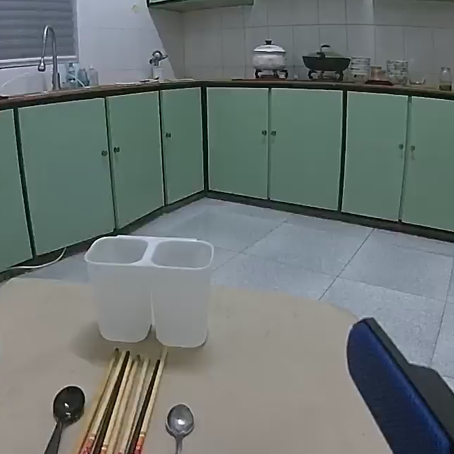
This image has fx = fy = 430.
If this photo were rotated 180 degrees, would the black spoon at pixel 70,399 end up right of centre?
yes
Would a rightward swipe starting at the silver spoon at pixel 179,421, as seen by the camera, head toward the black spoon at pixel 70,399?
no
